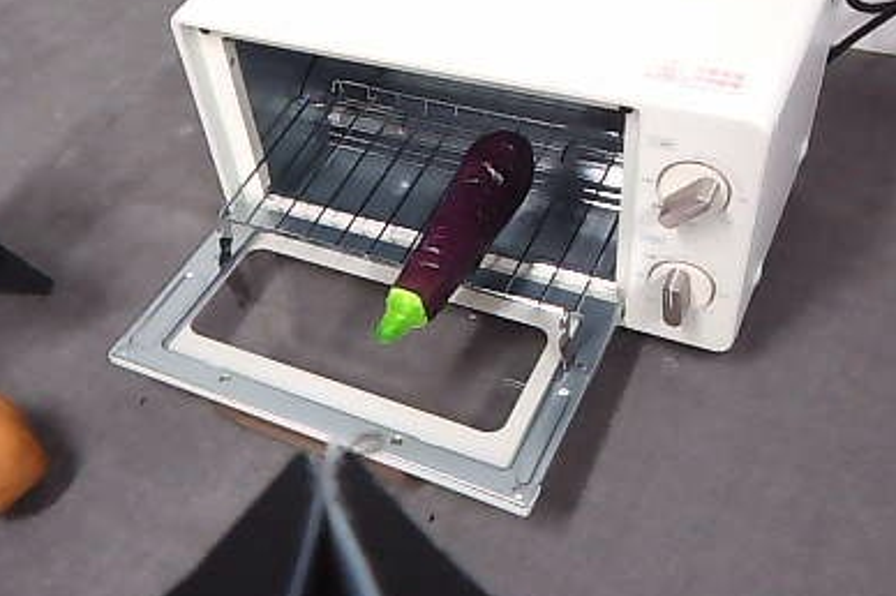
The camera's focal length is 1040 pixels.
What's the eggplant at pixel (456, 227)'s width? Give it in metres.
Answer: I'd estimate 0.037 metres.
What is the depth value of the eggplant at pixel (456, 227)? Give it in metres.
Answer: The eggplant at pixel (456, 227) sits about 0.615 metres away.
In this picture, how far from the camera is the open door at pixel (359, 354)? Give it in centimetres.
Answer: That's 70.2 centimetres.
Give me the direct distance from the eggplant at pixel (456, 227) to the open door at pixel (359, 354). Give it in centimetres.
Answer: The distance is about 13.2 centimetres.
